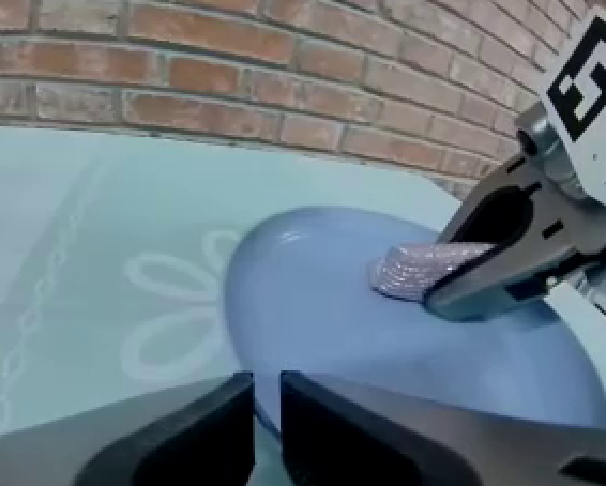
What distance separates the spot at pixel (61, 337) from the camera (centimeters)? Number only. 13.0
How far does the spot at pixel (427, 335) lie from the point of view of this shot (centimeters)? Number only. 19.7
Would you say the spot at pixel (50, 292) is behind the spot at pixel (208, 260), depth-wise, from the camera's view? no
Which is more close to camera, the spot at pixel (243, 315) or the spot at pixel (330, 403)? spot at pixel (330, 403)
